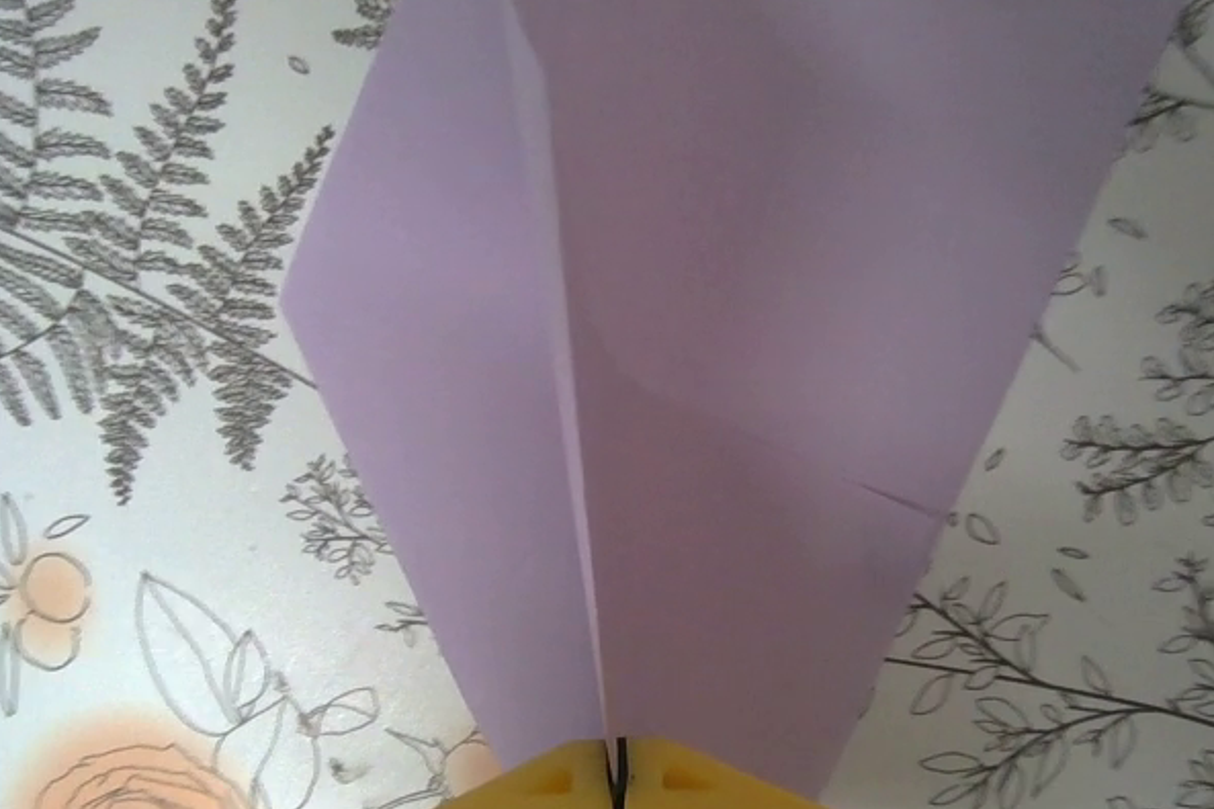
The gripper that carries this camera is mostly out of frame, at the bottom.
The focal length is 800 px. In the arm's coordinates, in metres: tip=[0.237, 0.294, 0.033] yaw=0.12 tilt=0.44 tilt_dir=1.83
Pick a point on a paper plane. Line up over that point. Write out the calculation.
Paper plane: pixel (764, 355)
Where the gripper would land: (623, 727)
Error right in the image ≈ 0.020 m
Error up in the image ≈ 0.052 m
Image right, in the arm's axes = (cos(yaw), sin(yaw)) = (cos(0.12), sin(0.12)) = (0.993, 0.120)
Image up, in the arm's axes = (-sin(yaw), cos(yaw)) = (-0.120, 0.993)
Move = error right × image right + error up × image up = 0.020 × (0.993, 0.120) + 0.052 × (-0.120, 0.993) = (0.014, 0.054) m
Goal = tip + move = (0.237, 0.294) + (0.014, 0.054) = (0.251, 0.348) m
Distance to move = √(0.014² + 0.054²) = 0.056 m
Lined up before moving (within 0.02 m)? 0.056 ≥ 0.02, so no
